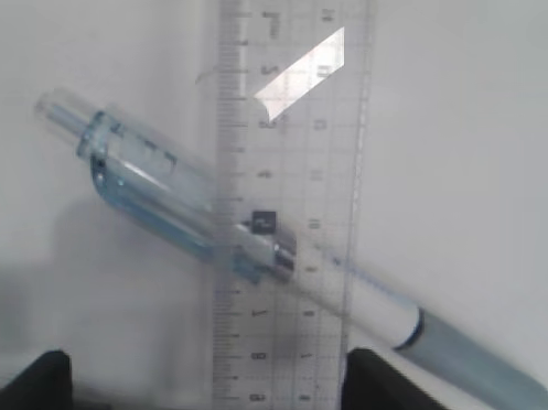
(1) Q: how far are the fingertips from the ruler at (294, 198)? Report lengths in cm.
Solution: 4.6 centimeters, roughly.
